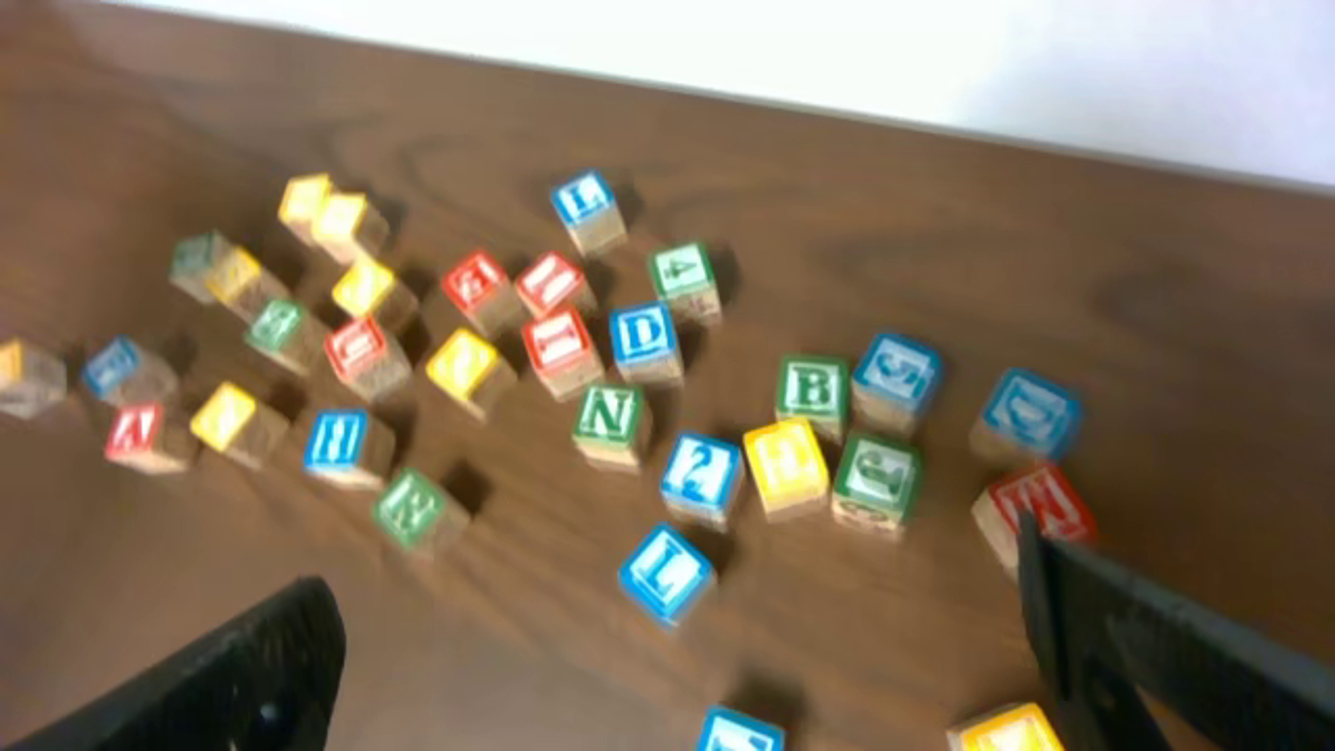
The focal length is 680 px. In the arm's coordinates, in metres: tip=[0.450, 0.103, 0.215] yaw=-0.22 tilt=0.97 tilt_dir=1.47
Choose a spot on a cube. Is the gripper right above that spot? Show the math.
Cube: pixel (701, 478)
Spot straight below the gripper: (748, 712)
Offset right in the image ≈ -0.015 m
Offset up in the image ≈ 0.094 m
Image right, in the arm's axes = (cos(yaw), sin(yaw)) = (cos(-0.22), sin(-0.22)) = (0.976, -0.218)
Image up, in the arm's axes = (-sin(yaw), cos(yaw)) = (0.218, 0.976)
Move = offset right · image right + offset up · image up = -0.015 · (0.976, -0.218) + 0.094 · (0.218, 0.976) = (0.006, 0.095) m
Target = tip + move = (0.450, 0.103) + (0.006, 0.095) = (0.456, 0.198) m
Length of the move = √(0.006² + 0.095²) = 0.095 m
Lined up (within 0.02 m)? 0.095 ≥ 0.02, so no
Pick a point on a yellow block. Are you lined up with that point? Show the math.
Yellow block: pixel (224, 414)
Spot straight below the gripper: (748, 712)
Offset right in the image ≈ -0.278 m
Offset up in the image ≈ 0.147 m
Image right, in the arm's axes = (cos(yaw), sin(yaw)) = (cos(-0.22), sin(-0.22)) = (0.976, -0.218)
Image up, in the arm's axes = (-sin(yaw), cos(yaw)) = (0.218, 0.976)
Move = offset right · image right + offset up · image up = -0.278 · (0.976, -0.218) + 0.147 · (0.218, 0.976) = (-0.239, 0.204) m
Target = tip + move = (0.450, 0.103) + (-0.239, 0.204) = (0.211, 0.307) m
Length of the move = √((-0.239)² + 0.204²) = 0.314 m
Lined up (within 0.02 m)? 0.314 ≥ 0.02, so no
